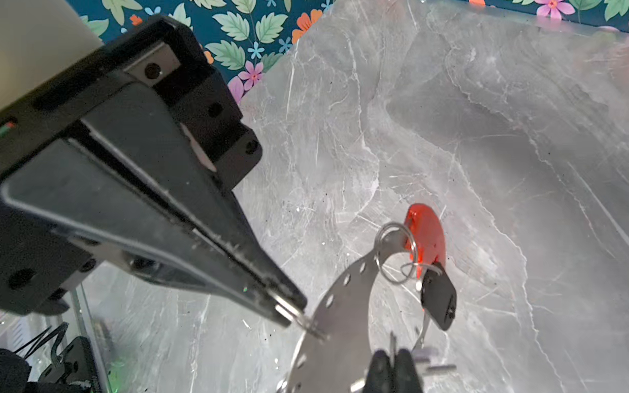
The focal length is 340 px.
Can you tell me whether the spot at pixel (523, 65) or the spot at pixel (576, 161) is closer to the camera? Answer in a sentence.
Of the spot at pixel (523, 65) and the spot at pixel (576, 161), the one in front from the camera's view is the spot at pixel (576, 161).
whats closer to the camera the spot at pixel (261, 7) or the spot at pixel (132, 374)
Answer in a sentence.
Depth-wise, of the spot at pixel (261, 7) and the spot at pixel (132, 374), the nearer is the spot at pixel (132, 374).
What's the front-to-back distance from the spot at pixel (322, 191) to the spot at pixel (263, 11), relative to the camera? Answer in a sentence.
The spot at pixel (263, 11) is farther from the camera than the spot at pixel (322, 191) by 24.2 cm.
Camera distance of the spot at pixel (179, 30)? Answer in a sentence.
The spot at pixel (179, 30) appears at a camera distance of 14.0 cm.
